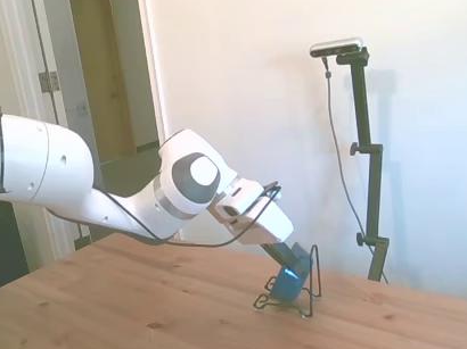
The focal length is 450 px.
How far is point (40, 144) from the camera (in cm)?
53.7
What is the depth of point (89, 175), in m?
0.590
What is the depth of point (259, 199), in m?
0.753
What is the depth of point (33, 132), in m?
0.539
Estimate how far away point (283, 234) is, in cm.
73.2
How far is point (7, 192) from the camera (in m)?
0.533
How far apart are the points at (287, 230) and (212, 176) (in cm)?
15.1
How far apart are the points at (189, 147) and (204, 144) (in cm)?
3.5
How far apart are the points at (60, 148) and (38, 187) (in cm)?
5.5
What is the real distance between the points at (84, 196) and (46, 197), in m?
0.056
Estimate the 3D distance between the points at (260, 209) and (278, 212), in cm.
3.0
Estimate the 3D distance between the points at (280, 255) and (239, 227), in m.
0.094
